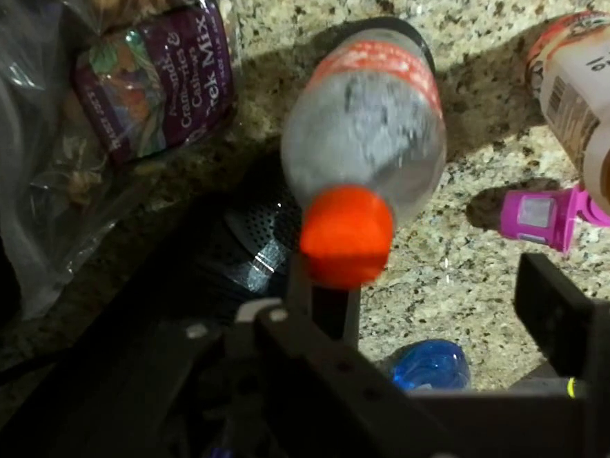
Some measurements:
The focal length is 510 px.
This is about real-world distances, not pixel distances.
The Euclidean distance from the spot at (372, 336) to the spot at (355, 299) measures seventy-eight millimetres.
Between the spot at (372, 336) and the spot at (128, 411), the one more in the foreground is the spot at (128, 411).
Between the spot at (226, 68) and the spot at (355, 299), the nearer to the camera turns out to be the spot at (226, 68).
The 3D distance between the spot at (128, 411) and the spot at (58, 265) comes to one hundred ninety-nine millimetres.
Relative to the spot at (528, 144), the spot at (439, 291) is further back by eighty-three millimetres.
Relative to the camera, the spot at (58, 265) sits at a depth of two hundred sixty-four millimetres.
